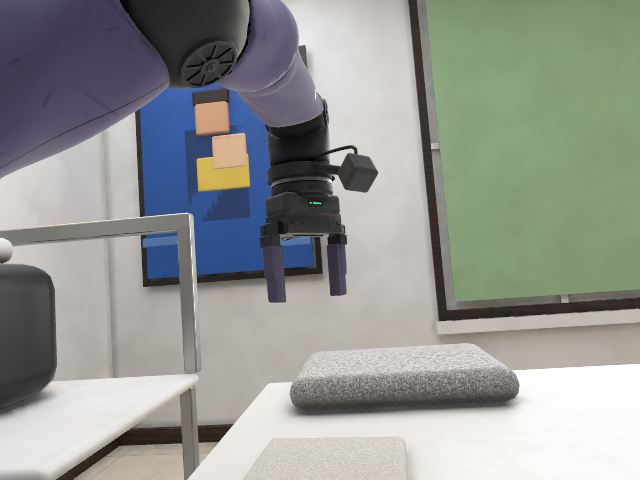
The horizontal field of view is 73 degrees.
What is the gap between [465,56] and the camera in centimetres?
266.3

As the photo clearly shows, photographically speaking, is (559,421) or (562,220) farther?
(562,220)

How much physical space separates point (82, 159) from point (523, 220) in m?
2.683

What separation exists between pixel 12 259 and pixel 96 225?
1.165 m

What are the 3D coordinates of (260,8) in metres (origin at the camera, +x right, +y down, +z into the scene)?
(-0.036, -0.138, 0.260)

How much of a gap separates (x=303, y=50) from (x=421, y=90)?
786mm

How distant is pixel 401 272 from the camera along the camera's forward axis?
8.710 feet

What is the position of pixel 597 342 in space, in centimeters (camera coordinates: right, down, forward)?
(160.3, 59.2, 251.5)

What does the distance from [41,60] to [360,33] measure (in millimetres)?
2894

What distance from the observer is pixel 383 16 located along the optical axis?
9.099 ft

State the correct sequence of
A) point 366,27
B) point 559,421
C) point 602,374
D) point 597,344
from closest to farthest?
point 559,421, point 602,374, point 597,344, point 366,27

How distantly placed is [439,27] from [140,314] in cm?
261.2

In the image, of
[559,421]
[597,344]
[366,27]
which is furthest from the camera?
[366,27]

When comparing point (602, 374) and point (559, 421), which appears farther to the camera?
point (602, 374)

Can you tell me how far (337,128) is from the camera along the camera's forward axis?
108.47 inches

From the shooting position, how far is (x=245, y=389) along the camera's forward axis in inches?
106.46

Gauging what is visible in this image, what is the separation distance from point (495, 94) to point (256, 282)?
1.860 meters

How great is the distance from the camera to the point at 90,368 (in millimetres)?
2580

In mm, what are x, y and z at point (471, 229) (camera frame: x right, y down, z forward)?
(901, -62, 2590)

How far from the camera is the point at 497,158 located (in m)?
2.603

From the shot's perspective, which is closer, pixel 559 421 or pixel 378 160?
pixel 559 421

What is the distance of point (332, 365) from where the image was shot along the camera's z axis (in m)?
0.730

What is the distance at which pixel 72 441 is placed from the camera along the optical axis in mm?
734
